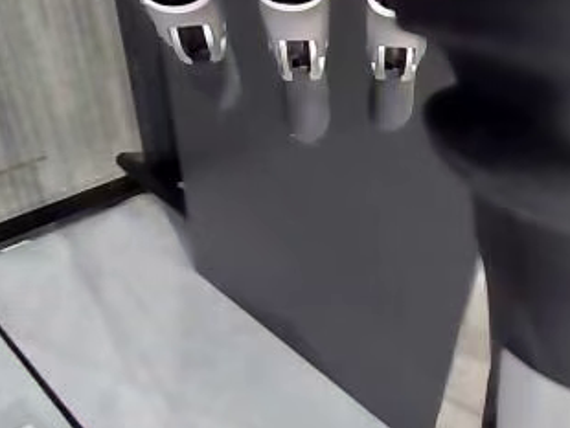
[INFO] depth order pixel (558, 168) vs pixel (179, 35) - farther: pixel (179, 35)
[INFO] pixel (28, 68) depth (from camera) (millimeters): 719
[INFO] viewer distance to pixel (508, 103) (millimeters): 61
[INFO] pixel (91, 30)-pixel (532, 153) closer to camera: pixel (532, 153)
[INFO] range to pixel (65, 169) (millimeters): 817
